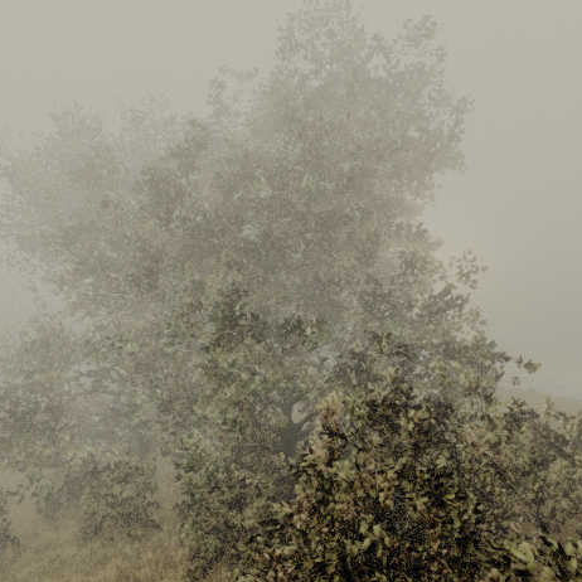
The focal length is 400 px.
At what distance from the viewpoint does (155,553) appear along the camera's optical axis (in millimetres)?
11419

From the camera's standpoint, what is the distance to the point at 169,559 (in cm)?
1160

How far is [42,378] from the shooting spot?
610 inches

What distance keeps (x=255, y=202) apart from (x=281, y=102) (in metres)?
4.39

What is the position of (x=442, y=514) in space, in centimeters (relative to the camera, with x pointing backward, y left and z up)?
(-504, -181, -264)

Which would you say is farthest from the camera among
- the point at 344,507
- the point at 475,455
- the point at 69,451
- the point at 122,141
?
the point at 122,141

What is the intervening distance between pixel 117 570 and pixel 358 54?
1739cm

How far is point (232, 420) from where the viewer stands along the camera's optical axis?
28.6 feet

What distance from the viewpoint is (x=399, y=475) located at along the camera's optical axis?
5.91 m

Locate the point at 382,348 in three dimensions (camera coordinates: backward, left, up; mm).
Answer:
(-8285, -1850, -1117)

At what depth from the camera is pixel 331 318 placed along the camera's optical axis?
15287mm

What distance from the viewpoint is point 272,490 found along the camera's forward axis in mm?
10671

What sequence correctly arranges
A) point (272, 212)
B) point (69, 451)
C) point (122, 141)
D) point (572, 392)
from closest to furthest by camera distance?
point (272, 212) < point (69, 451) < point (122, 141) < point (572, 392)

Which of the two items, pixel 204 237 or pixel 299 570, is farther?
pixel 204 237

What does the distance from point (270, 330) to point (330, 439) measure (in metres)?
7.38

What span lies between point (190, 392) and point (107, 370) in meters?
5.17

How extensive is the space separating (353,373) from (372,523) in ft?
23.1

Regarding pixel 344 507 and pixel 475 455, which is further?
pixel 475 455

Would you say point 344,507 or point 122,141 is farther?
point 122,141

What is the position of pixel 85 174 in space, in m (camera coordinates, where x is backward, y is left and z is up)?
(-14.16, 7.37, 4.23)

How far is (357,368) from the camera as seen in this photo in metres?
10.1
